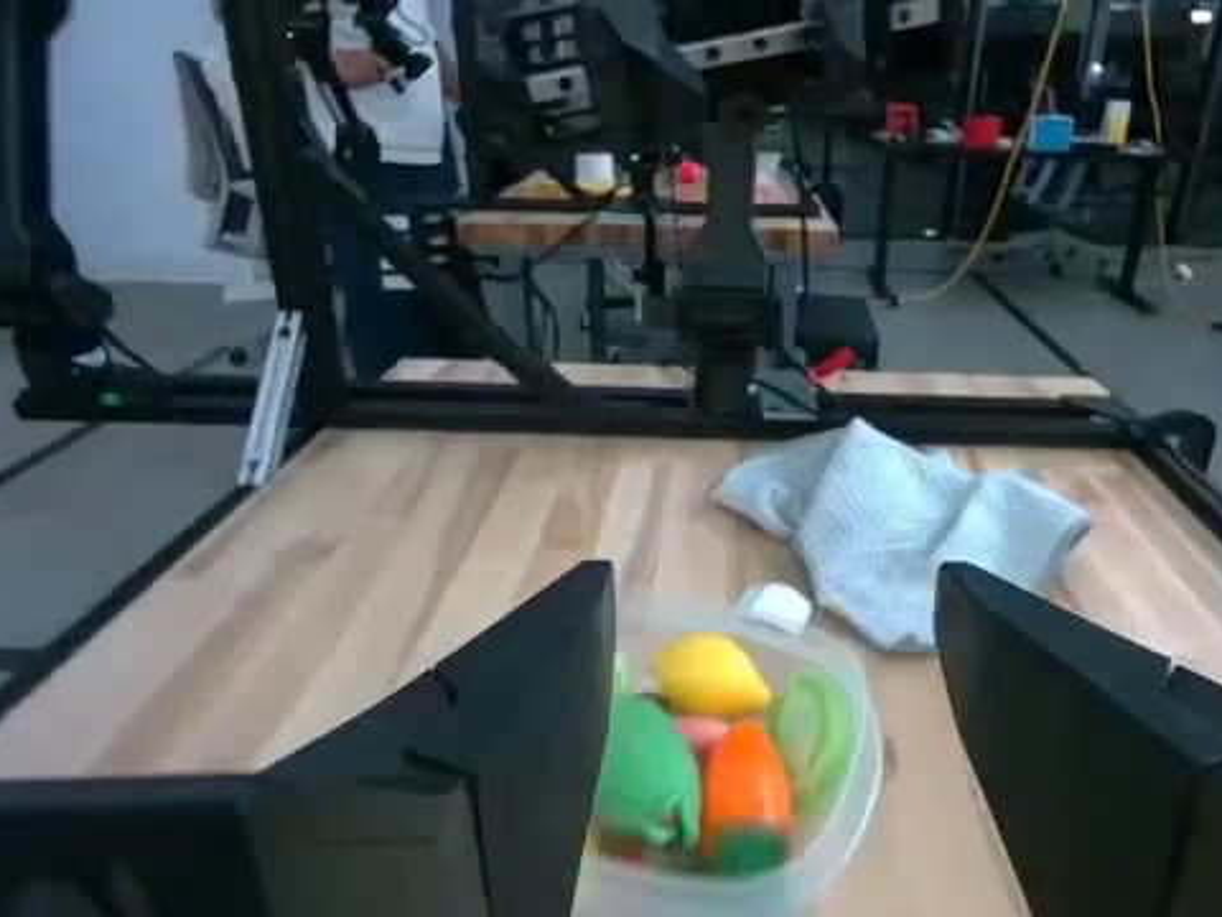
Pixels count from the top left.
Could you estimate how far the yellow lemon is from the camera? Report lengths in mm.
403 mm
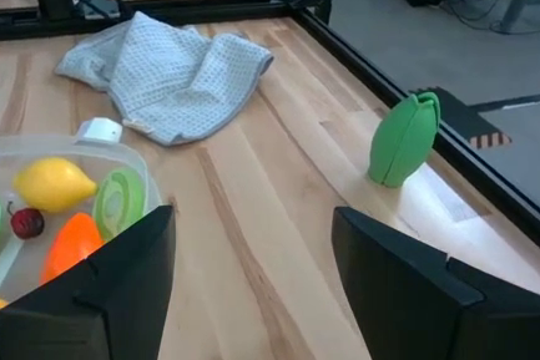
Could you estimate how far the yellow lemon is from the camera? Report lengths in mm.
308 mm
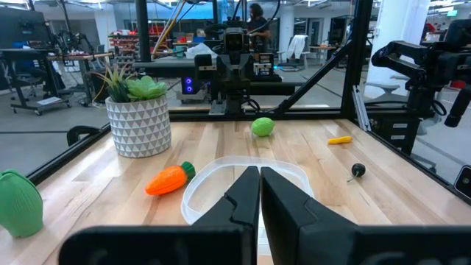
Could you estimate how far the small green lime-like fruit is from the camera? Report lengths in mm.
644 mm
